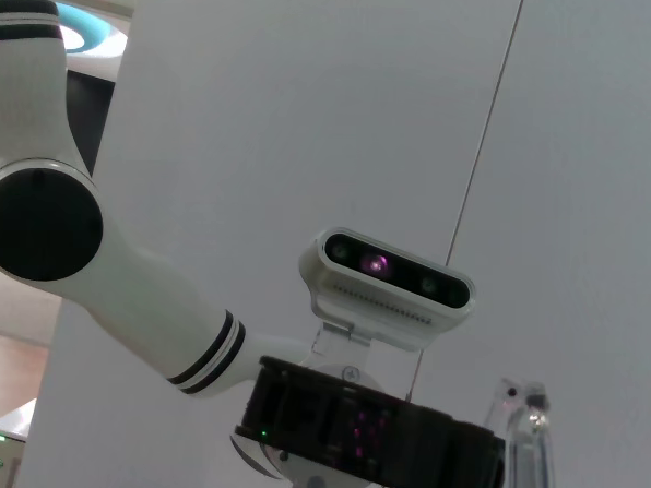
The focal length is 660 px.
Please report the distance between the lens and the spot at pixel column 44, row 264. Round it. 0.35 m
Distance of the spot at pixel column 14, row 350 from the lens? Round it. 3.07 m
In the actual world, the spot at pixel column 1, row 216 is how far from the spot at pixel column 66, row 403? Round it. 0.44 m
